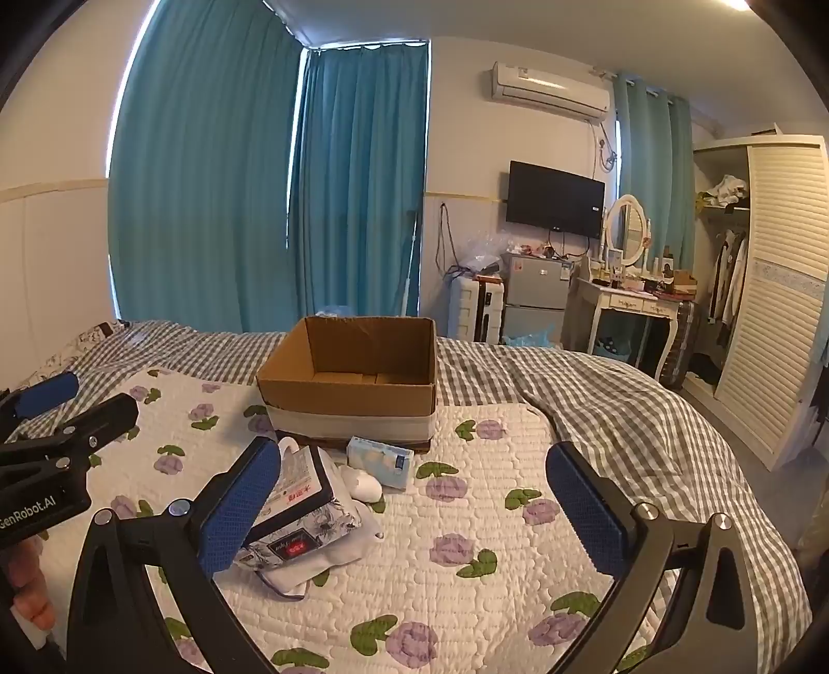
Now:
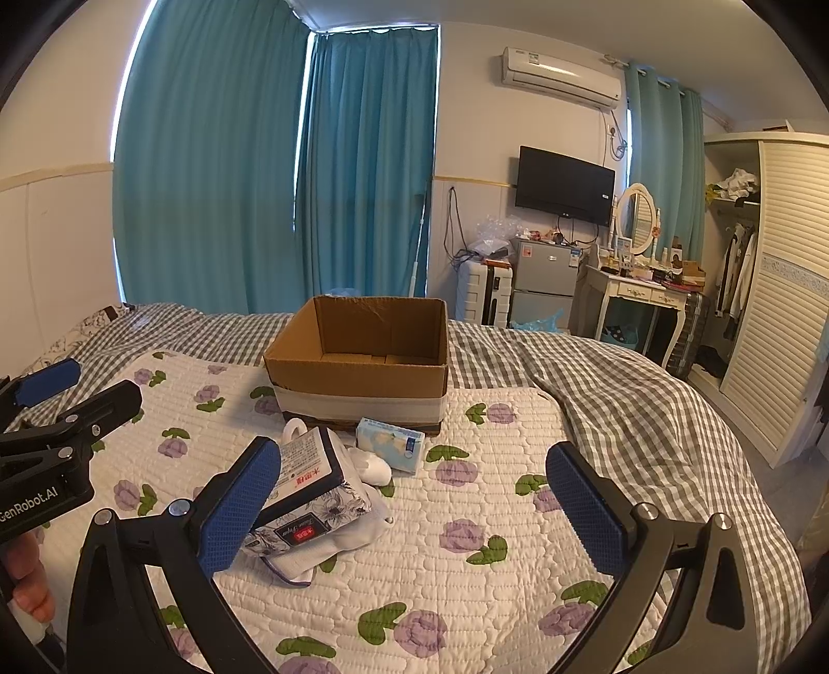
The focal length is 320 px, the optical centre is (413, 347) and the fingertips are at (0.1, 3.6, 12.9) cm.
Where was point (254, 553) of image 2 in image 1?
[248, 568]
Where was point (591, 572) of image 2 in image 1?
[581, 582]
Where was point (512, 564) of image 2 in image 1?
[502, 576]
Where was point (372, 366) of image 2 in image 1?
[361, 386]
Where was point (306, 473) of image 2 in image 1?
[298, 490]
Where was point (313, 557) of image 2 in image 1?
[305, 571]
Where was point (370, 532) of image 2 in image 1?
[361, 547]
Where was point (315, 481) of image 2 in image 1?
[306, 498]
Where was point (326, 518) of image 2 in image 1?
[317, 533]
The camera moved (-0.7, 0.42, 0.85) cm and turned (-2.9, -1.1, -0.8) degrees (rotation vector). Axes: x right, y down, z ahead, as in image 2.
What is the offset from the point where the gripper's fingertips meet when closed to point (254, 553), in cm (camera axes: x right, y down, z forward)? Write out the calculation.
Same point in image 1: (248, 568)
Lens distortion: too large to triangulate
Depth ~ 19.9 cm
Right of the camera ~ -13.1 cm
Down from the camera ~ 17.0 cm
Offset = (right, down, depth) - fingertips = (-13.1, 17.0, 19.9) - (0.1, 3.6, 12.9) = (-13.2, 13.4, 7.0) cm
Between the fingers? no
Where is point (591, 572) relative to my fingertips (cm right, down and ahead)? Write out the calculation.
Same point in image 1: (581, 582)
Lens distortion: too large to triangulate
Depth ~ 21.9 cm
Right of the camera ~ 17.5 cm
Down from the camera ~ 22.0 cm
Offset = (right, down, depth) - fingertips = (17.5, 22.0, 21.9) - (0.1, 3.6, 12.9) = (17.4, 18.4, 9.0) cm
Between the fingers? no
